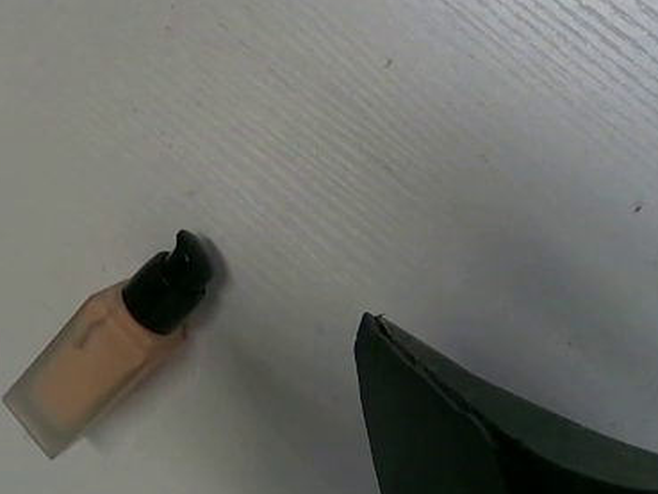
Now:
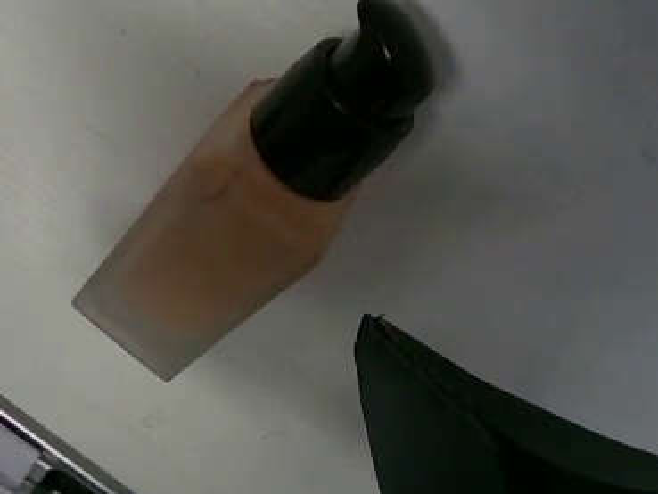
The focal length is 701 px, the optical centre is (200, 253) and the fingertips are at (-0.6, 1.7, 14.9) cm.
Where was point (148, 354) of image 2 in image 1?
[43, 437]
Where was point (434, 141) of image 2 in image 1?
[220, 318]
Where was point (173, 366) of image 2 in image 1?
[58, 448]
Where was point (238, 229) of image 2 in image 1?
[108, 344]
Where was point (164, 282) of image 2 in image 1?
[63, 381]
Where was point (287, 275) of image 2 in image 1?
[133, 375]
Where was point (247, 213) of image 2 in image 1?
[115, 335]
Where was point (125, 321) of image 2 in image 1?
[33, 412]
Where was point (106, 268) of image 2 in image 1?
[29, 373]
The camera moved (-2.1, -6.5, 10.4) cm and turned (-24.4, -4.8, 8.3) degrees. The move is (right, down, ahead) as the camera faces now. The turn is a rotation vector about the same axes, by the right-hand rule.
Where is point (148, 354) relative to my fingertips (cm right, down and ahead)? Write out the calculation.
Same point in image 1: (43, 437)
Lens distortion: small
Without the rotation = (43, 437) rotated by (24.4, 4.8, -8.3) degrees = (113, 150)
Disparity in y = 150 - 354 = -204 px
Pixels from centre = 150 - 253 = -103 px
Depth = (focal length * move down - pixels from centre * move ahead) / disparity = (701 * (-6.5) - (-103) * 10.4) / (-204) = (-4556.5 - (-1071.2)) / (-204) = -3485.3 / (-204) = 17.1 cm
Right of the camera = (x - centre x) * depth / focal length = (148 - 200) * 17.1 / 701 = -1.3 cm
Down from the camera = (y - centre y) * depth / focal length = (354 - 253) * 17.1 / 701 = 2.5 cm
Offset = (right, down, depth) - fingertips = (-1.3, 2.5, 17.1) - (-0.6, 1.7, 14.9) = (-0.7, 0.8, 2.2) cm
If I closed now, would that point be between the fingertips? no
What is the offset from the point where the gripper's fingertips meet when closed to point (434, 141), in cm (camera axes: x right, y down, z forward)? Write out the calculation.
Same point in image 1: (220, 318)
Lens distortion: small
Without the rotation = (220, 318) rotated by (24.4, 4.8, -8.3) degrees = (269, 2)
Disparity in x = 269 - 434 = -165 px
Pixels from centre = 269 - 200 = 69 px
Depth = (focal length * move right - pixels from centre * move ahead) / disparity = (701 * (-2.1) - 69 * 10.4) / (-165) = (-1472.1 - 717.6) / (-165) = -2189.7 / (-165) = 13.3 cm
Right of the camera = (x - centre x) * depth / focal length = (434 - 200) * 13.3 / 701 = 4.4 cm
Down from the camera = (y - centre y) * depth / focal length = (141 - 253) * 13.3 / 701 = -2.1 cm
Offset = (right, down, depth) - fingertips = (4.4, -2.1, 13.3) - (-0.6, 1.7, 14.9) = (5.0, -3.8, -1.6) cm
If I closed now, would that point be between the fingertips? no
